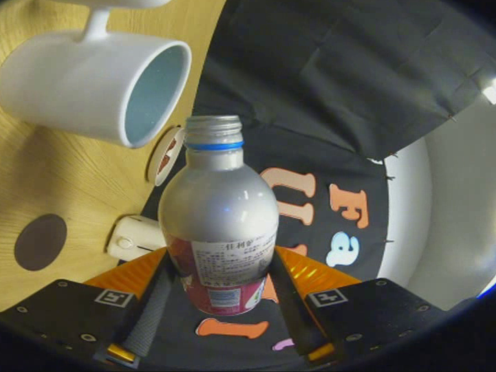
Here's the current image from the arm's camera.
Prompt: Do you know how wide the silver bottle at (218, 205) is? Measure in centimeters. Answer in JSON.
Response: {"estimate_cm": 6}

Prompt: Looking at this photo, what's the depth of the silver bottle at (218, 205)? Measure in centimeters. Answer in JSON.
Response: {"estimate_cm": 10}

